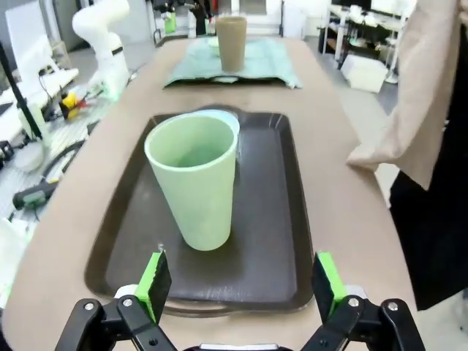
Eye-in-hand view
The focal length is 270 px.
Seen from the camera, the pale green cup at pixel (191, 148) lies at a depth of 29.8 cm.
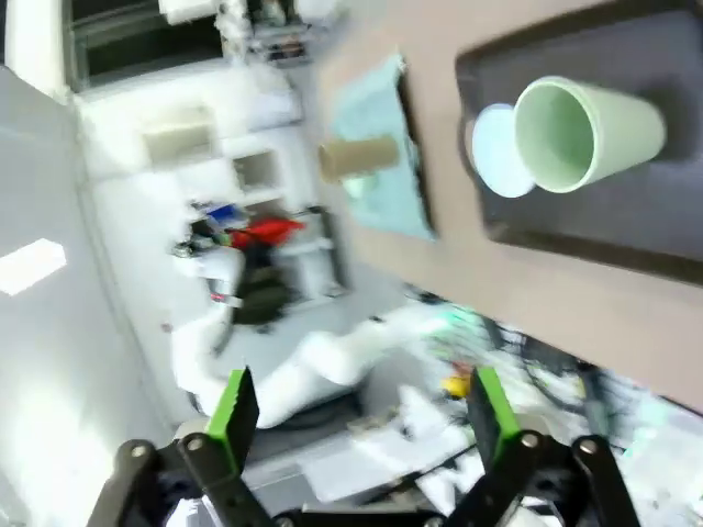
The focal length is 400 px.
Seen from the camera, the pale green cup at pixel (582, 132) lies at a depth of 31.5 cm.
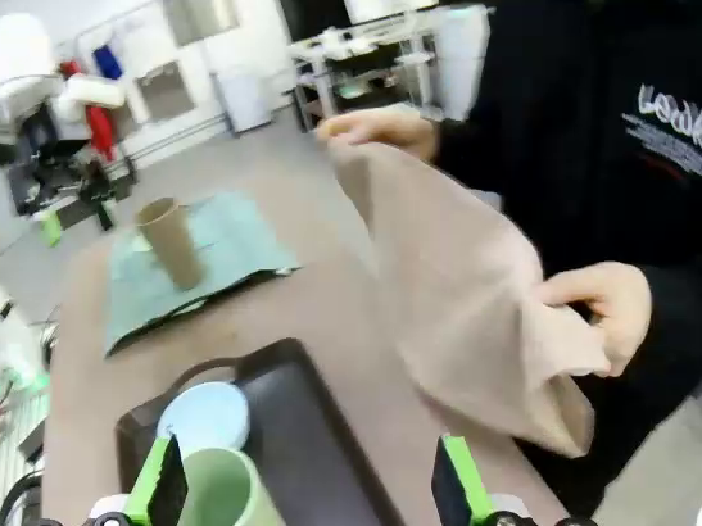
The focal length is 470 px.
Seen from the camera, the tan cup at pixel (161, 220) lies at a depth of 72.5 cm.
